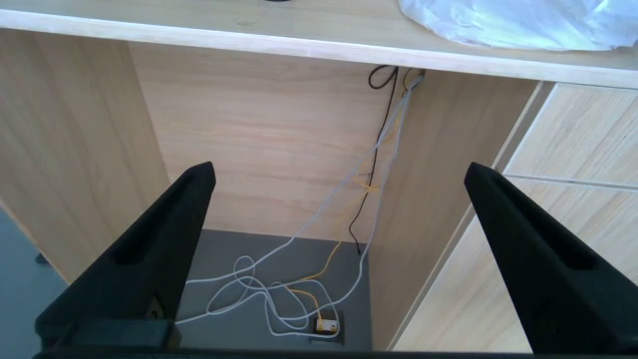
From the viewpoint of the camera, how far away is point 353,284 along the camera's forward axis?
121.6 centimetres

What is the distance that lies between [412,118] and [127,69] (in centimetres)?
74.8

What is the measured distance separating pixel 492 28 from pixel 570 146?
0.582ft

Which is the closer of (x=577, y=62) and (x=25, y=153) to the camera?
(x=577, y=62)

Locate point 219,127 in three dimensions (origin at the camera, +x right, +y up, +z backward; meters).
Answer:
(-0.307, 0.167, -1.007)

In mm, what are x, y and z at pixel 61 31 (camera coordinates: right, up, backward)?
(-267, 154, -338)

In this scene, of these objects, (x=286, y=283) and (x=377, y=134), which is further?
(x=286, y=283)

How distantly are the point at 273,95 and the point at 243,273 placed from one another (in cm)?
67.6

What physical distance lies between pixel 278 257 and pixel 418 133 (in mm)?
750

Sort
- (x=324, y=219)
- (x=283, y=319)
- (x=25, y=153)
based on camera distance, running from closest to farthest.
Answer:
(x=25, y=153)
(x=283, y=319)
(x=324, y=219)

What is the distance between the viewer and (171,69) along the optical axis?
886 mm

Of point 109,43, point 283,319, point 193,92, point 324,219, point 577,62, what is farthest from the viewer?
point 324,219

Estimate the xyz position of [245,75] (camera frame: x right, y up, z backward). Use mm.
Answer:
(-201, 287, -889)

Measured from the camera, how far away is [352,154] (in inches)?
41.44

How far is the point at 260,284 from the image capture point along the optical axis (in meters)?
1.20

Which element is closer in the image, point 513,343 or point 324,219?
point 513,343

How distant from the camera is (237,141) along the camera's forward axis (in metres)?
1.04

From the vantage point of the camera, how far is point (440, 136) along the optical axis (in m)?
0.65

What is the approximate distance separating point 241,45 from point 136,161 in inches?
30.09

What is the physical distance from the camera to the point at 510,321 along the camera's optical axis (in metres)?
0.73

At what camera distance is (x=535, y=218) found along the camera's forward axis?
0.326ft

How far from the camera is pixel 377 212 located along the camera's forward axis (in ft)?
3.94

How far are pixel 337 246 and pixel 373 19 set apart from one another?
1.03m
